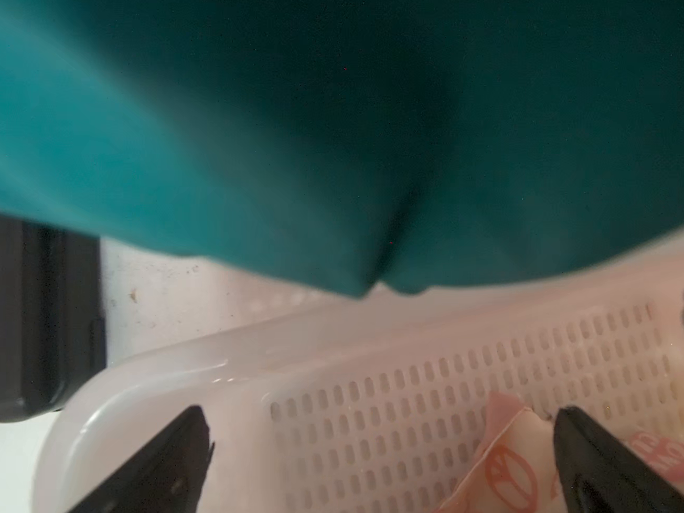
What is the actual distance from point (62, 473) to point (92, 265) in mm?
128

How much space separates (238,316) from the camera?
0.229m

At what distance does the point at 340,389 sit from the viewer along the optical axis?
0.723ft

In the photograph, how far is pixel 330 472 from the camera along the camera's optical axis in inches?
8.57

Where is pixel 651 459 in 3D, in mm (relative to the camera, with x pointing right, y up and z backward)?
(130, -79, -141)

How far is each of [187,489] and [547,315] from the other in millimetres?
209

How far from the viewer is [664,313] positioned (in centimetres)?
21.5

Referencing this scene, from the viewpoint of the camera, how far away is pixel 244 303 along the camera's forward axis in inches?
9.05

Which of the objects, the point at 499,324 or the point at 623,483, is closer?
the point at 623,483

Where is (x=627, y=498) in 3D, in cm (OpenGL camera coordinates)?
(5.3, -4.2, -6.4)

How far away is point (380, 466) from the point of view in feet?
0.711

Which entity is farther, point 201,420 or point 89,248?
point 89,248

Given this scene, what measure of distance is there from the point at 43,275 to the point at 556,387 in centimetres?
29.8

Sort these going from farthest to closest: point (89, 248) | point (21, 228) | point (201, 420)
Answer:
point (89, 248) → point (21, 228) → point (201, 420)

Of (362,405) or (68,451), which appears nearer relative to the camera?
(68,451)

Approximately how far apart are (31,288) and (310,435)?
0.536 ft

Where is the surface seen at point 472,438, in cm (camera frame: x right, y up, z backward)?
(8.0, -10.3, -21.5)

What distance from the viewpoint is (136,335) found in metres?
0.231

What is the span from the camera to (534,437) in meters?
0.179

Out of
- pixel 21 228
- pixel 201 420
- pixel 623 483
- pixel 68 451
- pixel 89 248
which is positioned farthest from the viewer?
pixel 89 248

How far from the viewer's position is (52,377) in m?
0.201

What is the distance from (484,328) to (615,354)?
87 mm

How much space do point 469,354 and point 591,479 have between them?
0.146 m
